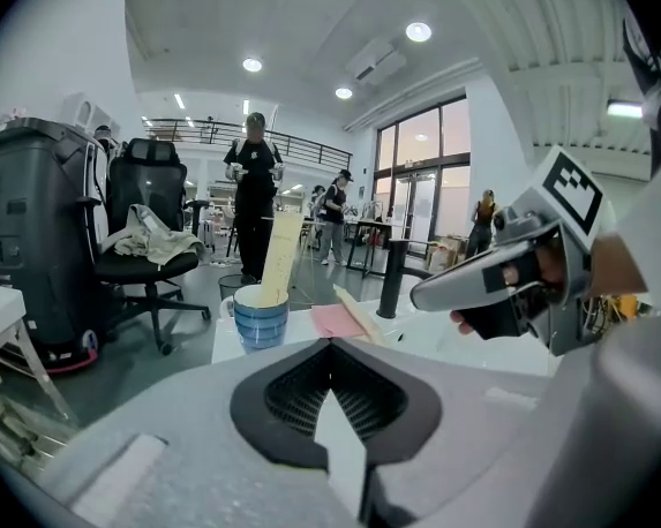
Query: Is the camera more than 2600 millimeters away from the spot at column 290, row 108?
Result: yes
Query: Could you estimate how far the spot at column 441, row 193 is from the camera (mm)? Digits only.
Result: 3774
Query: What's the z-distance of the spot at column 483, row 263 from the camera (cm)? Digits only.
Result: 10.4
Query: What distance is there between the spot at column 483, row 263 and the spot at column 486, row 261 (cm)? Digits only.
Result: 0.3
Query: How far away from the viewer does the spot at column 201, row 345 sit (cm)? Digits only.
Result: 75.7
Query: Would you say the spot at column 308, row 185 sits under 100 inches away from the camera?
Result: no
